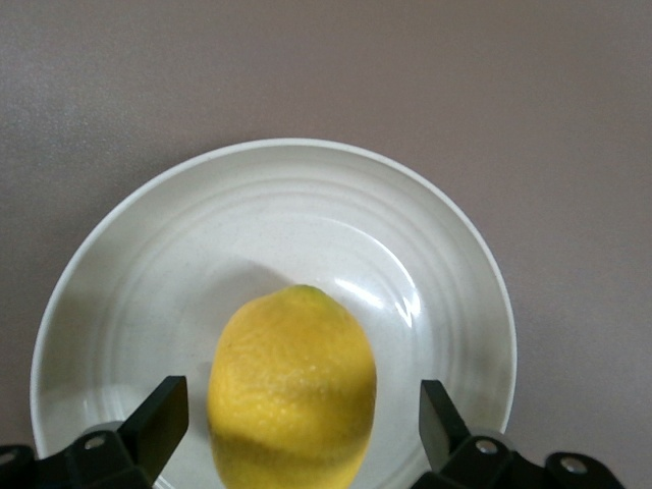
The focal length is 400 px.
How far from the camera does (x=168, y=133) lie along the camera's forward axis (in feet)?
0.55

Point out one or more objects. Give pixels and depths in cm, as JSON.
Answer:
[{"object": "lemon", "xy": [292, 387], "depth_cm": 12.1}]

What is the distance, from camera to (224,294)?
16.8 centimetres

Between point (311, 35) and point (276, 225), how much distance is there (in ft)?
0.29

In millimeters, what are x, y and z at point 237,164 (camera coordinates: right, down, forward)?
(-36, -33, 154)

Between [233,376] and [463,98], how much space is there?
0.17m

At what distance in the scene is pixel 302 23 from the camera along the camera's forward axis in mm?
176

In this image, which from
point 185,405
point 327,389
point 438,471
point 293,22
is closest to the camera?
point 438,471

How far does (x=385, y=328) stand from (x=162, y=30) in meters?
0.16

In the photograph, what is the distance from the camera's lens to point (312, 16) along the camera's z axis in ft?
0.58

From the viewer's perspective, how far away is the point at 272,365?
12.3cm

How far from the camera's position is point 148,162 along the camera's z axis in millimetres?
167

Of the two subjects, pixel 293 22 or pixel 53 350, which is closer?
pixel 53 350

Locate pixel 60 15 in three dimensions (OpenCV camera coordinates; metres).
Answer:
(-0.107, -0.093, 0.156)

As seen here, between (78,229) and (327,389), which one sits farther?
(78,229)

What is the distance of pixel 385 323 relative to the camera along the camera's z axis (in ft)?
0.60

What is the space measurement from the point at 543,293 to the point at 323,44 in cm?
16.9

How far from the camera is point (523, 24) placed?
19.8 cm
